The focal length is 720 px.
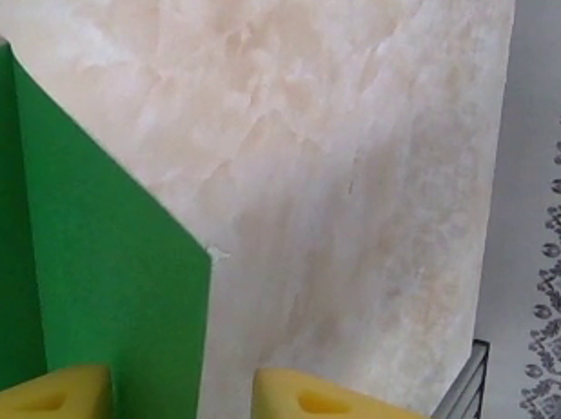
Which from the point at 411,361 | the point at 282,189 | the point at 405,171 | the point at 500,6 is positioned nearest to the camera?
the point at 282,189

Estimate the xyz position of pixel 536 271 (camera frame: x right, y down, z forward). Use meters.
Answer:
(0.229, 0.054, 0.692)

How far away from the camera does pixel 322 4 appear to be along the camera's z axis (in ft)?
0.879

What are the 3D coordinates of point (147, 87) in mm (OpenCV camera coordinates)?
(-35, -32, 183)

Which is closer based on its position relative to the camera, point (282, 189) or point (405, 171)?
point (282, 189)

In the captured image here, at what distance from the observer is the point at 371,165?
1.144 feet

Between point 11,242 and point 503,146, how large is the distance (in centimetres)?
59.7

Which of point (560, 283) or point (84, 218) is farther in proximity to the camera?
point (560, 283)

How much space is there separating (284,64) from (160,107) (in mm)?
73

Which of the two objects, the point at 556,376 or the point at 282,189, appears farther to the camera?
the point at 556,376

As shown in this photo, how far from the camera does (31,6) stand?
0.142 m

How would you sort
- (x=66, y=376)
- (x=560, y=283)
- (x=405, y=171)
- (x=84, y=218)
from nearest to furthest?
(x=66, y=376)
(x=84, y=218)
(x=405, y=171)
(x=560, y=283)

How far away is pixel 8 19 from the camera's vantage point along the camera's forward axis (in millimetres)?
137

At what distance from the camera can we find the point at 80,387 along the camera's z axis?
8.4 centimetres

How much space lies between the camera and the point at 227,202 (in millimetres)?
232

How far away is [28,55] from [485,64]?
43.6 cm

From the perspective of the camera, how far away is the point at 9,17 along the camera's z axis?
138mm

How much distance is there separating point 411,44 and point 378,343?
0.535 ft

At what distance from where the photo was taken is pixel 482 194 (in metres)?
0.594

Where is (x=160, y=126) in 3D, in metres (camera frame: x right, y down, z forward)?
(-0.033, -0.023, 0.192)

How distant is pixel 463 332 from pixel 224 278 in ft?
1.377

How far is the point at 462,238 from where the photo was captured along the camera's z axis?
21.78 inches

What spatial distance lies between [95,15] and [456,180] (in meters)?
0.387
